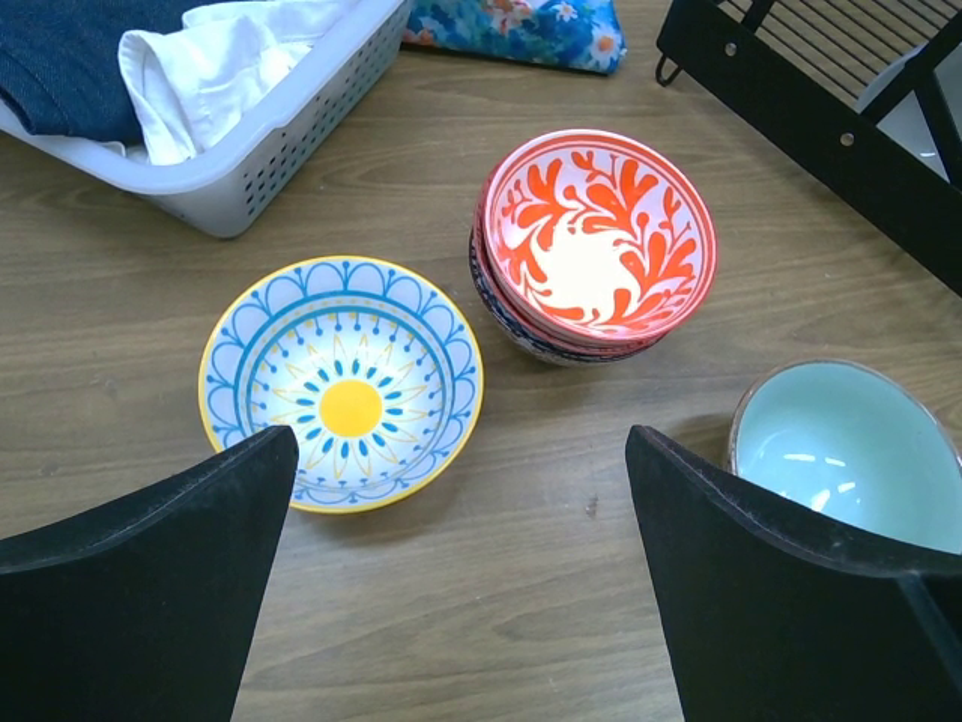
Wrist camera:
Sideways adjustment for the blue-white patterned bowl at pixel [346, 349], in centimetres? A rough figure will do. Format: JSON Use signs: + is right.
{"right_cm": -7}
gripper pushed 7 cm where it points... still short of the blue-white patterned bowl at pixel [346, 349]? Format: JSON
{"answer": true}
